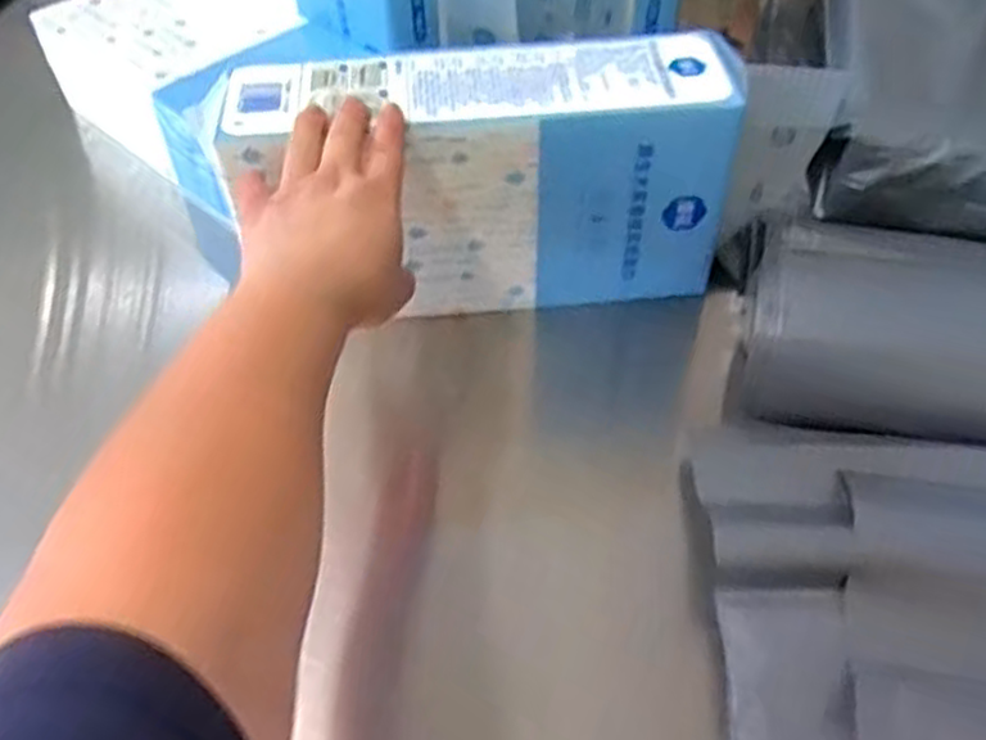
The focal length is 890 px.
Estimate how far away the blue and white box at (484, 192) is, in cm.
60.5
